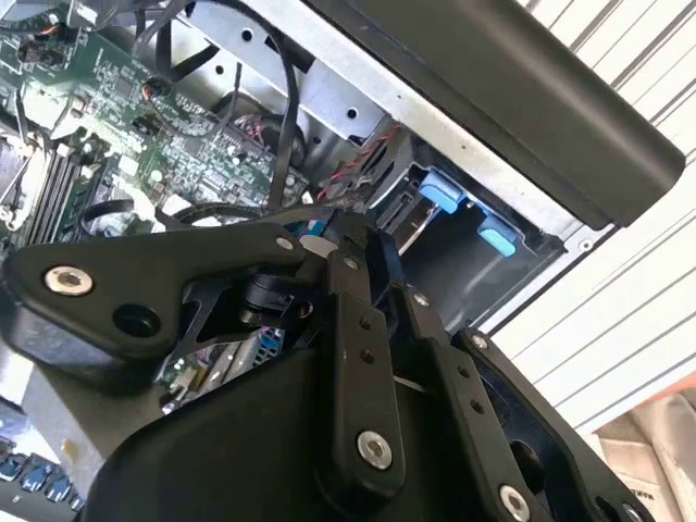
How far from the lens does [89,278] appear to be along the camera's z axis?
69mm

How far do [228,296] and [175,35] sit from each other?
0.259 metres

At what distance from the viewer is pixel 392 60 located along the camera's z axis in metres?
0.137

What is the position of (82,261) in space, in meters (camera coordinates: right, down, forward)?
(-0.045, 0.000, 0.072)

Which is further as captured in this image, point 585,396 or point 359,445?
point 585,396

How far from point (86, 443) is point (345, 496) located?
0.122 feet

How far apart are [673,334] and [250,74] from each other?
1.351 ft

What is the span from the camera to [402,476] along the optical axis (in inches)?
2.47

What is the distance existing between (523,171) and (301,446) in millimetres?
123

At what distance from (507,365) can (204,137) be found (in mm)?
270

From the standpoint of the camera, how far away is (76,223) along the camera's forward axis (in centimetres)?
34.4

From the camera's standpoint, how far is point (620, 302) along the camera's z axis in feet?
1.198

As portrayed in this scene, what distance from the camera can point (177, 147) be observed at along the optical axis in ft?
1.030

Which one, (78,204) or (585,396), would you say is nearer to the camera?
(78,204)

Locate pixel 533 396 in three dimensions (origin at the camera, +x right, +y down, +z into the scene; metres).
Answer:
(0.045, 0.033, 0.103)

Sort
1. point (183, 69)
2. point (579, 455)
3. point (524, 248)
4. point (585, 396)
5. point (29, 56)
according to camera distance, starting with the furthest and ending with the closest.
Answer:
point (585, 396)
point (29, 56)
point (183, 69)
point (524, 248)
point (579, 455)

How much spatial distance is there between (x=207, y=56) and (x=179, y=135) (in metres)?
0.070

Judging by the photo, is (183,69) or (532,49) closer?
(532,49)

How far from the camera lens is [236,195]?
0.328m

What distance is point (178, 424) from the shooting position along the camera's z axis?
0.061 meters

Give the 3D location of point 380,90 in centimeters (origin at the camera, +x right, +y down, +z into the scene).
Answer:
(1.1, -5.6, 14.1)

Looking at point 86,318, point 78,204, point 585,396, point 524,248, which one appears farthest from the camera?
point 585,396

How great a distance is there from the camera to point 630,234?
0.336 meters
